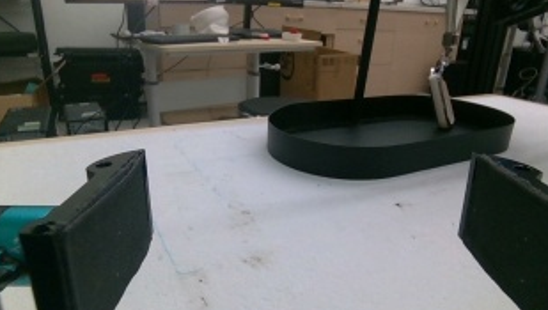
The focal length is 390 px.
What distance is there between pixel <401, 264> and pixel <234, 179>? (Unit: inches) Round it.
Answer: Looks like 7 in.
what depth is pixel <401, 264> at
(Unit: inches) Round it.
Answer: About 9 in.
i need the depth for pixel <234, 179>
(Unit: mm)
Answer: Roughly 348 mm from the viewpoint.
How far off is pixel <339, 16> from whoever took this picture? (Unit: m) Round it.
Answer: I'd estimate 2.55 m.
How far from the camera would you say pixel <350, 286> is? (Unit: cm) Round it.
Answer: The camera is 21 cm from pixel <350, 286>.
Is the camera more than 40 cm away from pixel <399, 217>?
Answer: No
